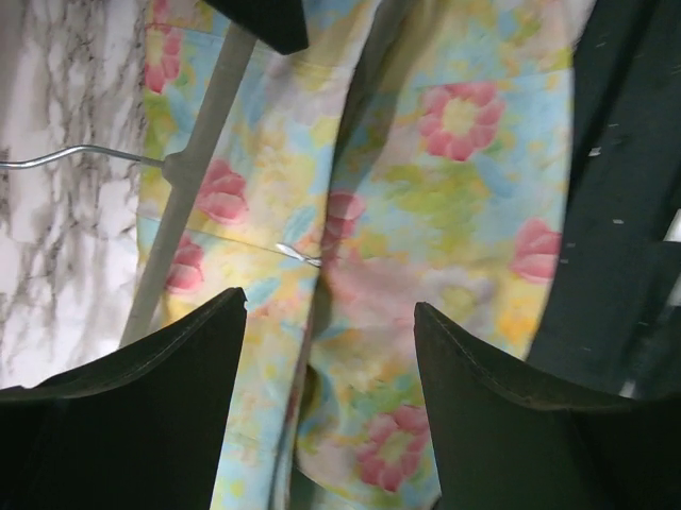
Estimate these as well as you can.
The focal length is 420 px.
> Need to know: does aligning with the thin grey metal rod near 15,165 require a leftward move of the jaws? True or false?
true
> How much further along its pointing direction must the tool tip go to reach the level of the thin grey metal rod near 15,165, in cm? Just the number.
19.1
